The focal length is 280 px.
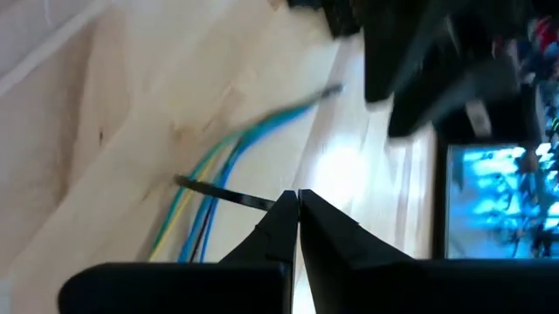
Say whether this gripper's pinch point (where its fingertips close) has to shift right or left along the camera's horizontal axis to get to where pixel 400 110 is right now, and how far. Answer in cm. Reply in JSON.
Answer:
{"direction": "right", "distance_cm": 5.2}

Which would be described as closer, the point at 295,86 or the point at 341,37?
the point at 295,86

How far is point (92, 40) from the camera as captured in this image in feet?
0.523

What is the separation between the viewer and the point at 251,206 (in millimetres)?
221

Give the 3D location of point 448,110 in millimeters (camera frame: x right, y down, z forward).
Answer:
(85, -23, 142)

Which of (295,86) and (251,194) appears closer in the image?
(251,194)

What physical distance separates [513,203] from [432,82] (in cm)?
412.0

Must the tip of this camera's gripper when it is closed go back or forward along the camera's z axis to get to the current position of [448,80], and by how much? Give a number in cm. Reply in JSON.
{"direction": "forward", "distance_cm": 3.6}

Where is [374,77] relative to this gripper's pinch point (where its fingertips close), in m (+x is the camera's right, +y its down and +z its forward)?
(0.033, -0.055, 0.021)

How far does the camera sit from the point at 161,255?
16.8cm

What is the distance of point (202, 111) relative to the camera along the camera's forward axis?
0.203 metres

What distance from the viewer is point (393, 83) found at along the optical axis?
12.2cm

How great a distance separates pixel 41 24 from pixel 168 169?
9.8cm

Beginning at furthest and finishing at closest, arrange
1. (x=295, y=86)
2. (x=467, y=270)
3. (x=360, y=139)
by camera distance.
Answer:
(x=360, y=139) > (x=295, y=86) > (x=467, y=270)

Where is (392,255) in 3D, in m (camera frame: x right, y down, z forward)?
(0.024, 0.021, 0.061)

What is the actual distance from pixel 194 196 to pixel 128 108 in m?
0.068

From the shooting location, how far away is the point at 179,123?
190mm

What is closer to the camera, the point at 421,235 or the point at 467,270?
the point at 467,270

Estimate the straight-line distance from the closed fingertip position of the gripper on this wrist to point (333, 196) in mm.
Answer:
195

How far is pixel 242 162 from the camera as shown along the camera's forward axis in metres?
0.222

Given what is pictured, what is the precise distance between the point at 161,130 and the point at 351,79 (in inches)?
10.34

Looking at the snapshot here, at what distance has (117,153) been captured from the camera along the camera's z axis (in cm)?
16.0

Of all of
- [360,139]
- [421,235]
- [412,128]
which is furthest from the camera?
[421,235]

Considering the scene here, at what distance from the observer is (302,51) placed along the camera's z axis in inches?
11.76

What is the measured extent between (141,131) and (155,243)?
0.068 metres

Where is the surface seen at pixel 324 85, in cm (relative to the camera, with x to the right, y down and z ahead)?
(5.0, -7.9, 31.8)

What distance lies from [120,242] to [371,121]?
12.84 inches
